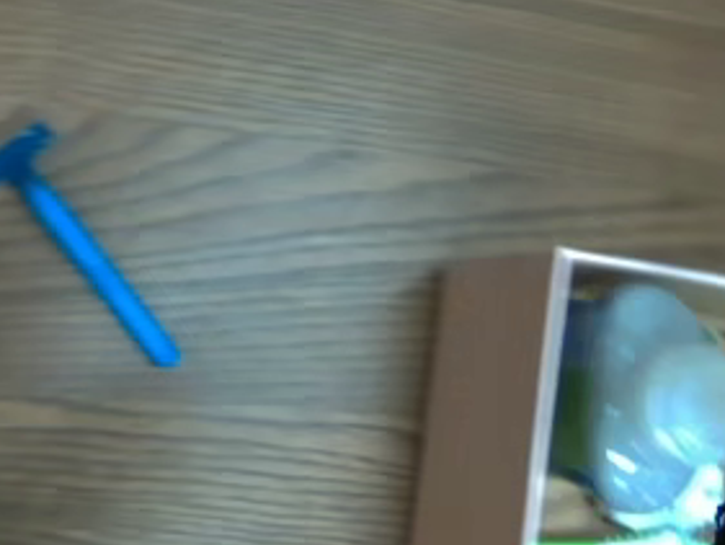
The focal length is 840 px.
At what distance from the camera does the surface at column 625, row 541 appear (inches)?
15.3 inches
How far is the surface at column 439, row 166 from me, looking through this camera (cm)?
40.0 centimetres
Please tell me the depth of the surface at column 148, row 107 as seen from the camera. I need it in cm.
35.9 centimetres
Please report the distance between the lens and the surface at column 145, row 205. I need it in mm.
356 millimetres
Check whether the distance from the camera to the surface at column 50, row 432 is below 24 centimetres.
No
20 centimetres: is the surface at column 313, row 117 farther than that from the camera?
Yes
